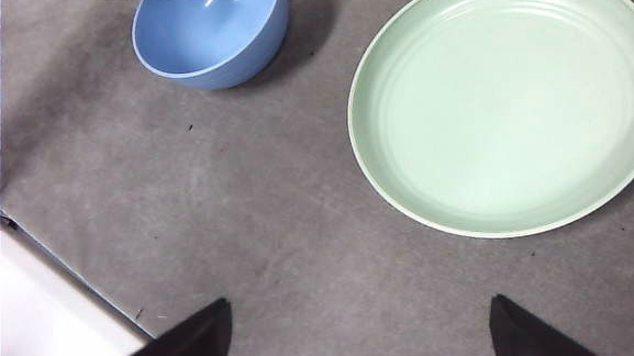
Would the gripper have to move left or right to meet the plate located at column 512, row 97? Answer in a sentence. Relative to the end effector, the plate located at column 512, row 97 falls on the right.
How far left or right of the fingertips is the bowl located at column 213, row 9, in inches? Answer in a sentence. I need to move sideways to line up with the bowl located at column 213, row 9, and the move is 5.3 inches to the left.
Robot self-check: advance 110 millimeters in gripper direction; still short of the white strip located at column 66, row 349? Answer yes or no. Yes
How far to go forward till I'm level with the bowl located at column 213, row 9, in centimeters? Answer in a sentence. The axial distance from the jaws to the bowl located at column 213, row 9 is 38.3 centimeters.
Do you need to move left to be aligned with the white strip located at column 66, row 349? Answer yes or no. Yes
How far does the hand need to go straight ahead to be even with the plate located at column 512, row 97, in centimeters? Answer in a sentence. The remaining forward travel before the fingers are even with the plate located at column 512, row 97 is 23.7 centimeters.
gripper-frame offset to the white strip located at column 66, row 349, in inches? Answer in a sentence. The hand-frame displacement from the fingertips to the white strip located at column 66, row 349 is 8.9 inches to the left, 7.0 inches down and 8.3 inches forward.
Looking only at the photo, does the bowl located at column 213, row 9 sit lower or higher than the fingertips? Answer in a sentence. In the photo, the bowl located at column 213, row 9 appears higher than the fingertips.
